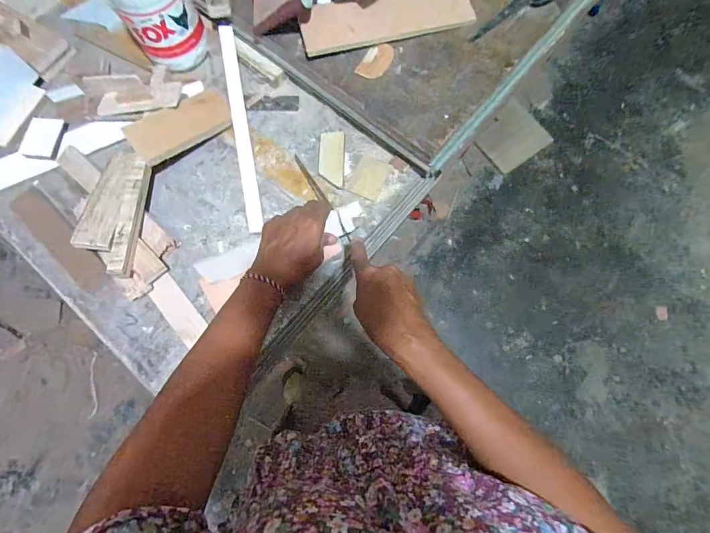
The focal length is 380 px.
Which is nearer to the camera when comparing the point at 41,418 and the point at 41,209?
the point at 41,209

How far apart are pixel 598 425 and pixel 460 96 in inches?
49.46

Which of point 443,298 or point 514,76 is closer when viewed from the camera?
point 514,76

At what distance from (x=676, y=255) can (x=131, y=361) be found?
1.801 meters

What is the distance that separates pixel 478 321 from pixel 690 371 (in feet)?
2.337

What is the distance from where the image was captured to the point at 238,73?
558mm

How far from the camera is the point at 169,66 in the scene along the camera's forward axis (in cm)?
56.7

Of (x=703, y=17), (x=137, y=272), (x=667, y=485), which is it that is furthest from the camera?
(x=703, y=17)

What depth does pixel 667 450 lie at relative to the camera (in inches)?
48.08

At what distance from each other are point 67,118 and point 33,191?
118mm

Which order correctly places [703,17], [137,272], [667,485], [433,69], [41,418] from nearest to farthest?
[137,272], [433,69], [667,485], [41,418], [703,17]

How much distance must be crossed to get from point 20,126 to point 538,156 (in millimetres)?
1610

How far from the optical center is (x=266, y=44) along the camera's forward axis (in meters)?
0.553

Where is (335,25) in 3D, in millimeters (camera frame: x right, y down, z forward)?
(-27, -333, 520)

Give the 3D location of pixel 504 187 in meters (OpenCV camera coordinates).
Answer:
(0.578, -0.306, 1.454)

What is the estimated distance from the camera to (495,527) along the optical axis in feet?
0.687

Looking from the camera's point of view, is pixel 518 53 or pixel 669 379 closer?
pixel 518 53

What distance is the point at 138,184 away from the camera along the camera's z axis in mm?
486

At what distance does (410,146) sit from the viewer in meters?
0.489

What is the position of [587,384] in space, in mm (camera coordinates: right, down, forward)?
(785, 398, 1275)

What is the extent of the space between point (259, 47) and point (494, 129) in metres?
1.191

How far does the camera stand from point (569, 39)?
161.3 centimetres

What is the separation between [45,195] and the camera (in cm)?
53.1
